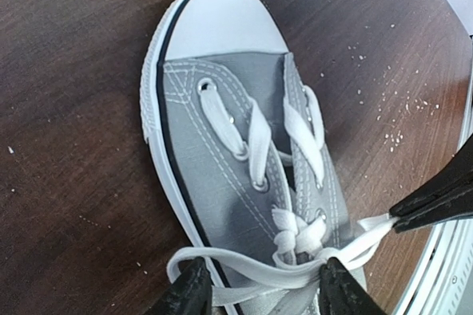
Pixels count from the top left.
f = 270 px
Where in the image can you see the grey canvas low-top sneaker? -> (232,164)
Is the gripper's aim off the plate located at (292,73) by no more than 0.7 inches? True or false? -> Not in frame
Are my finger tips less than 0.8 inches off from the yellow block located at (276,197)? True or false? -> Not in the image
